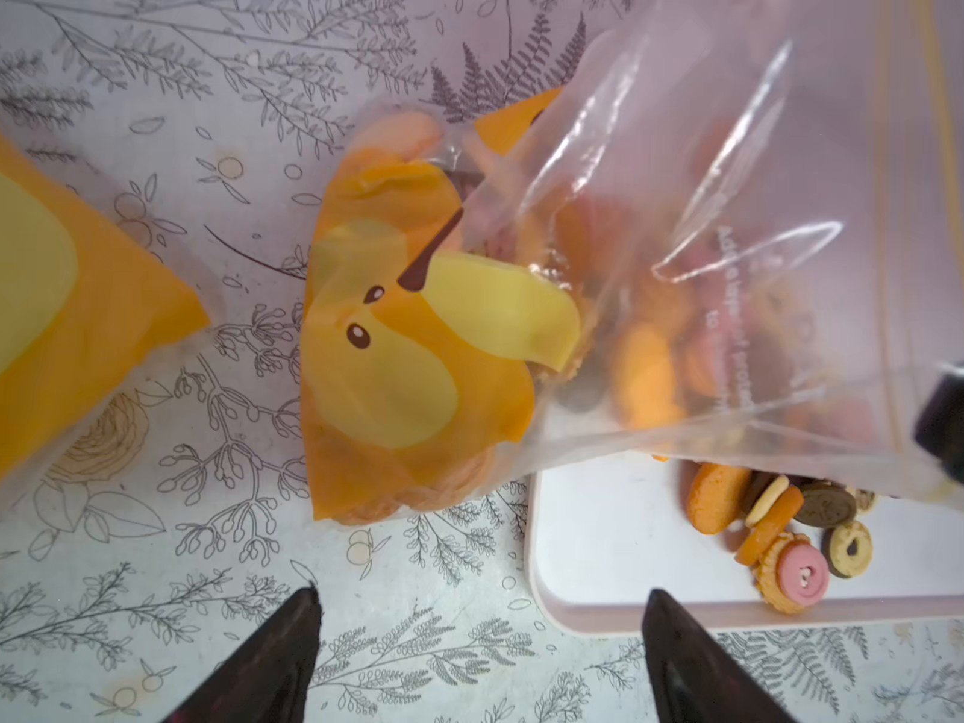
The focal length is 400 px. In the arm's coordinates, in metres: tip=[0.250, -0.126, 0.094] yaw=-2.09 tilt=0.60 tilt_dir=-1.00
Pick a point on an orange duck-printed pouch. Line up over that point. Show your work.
Orange duck-printed pouch: at (410, 351)
Spot straight below the gripper: (429, 513)
Offset right in the image ≈ -0.015 m
Offset up in the image ≈ 0.057 m
Image right, in the arm's axes = (cos(yaw), sin(yaw)) = (cos(-2.09), sin(-2.09)) = (-0.496, -0.868)
Image up, in the arm's axes = (-sin(yaw), cos(yaw)) = (0.868, -0.496)
Move = offset right * image right + offset up * image up = -0.015 * (-0.496, -0.868) + 0.057 * (0.868, -0.496) = (0.057, -0.015) m
Goal = tip + move = (0.250, -0.126) + (0.057, -0.015) = (0.307, -0.141) m
Distance to move = sqrt(0.057^2 + (-0.015)^2) = 0.059 m
Lined up to begin with (within 0.02 m)? 0.059 >= 0.02, so no
